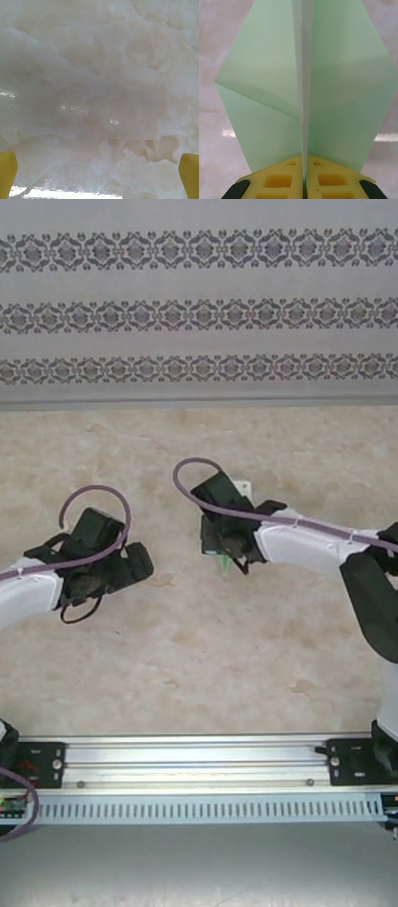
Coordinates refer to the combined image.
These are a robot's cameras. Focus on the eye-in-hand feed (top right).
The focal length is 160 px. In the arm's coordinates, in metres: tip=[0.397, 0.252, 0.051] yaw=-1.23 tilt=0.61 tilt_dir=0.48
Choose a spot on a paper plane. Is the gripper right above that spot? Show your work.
Paper plane: at (346, 103)
Where the gripper would land: (310, 152)
Error right in the image ≈ 0.025 m
Error up in the image ≈ 0.034 m
Image right, in the arm's axes = (cos(yaw), sin(yaw)) = (cos(-1.23), sin(-1.23)) = (0.334, -0.942)
Image up, in the arm's axes = (-sin(yaw), cos(yaw)) = (0.942, 0.334)
Move = error right × image right + error up × image up = 0.025 × (0.334, -0.942) + 0.034 × (0.942, 0.334) = (0.040, -0.012) m
Target = tip + move = (0.397, 0.252) + (0.040, -0.012) = (0.437, 0.240) m
Distance to move = √(0.040² + (-0.012)²) = 0.042 m
Lined up (within 0.02 m)? 0.042 ≥ 0.02, so no
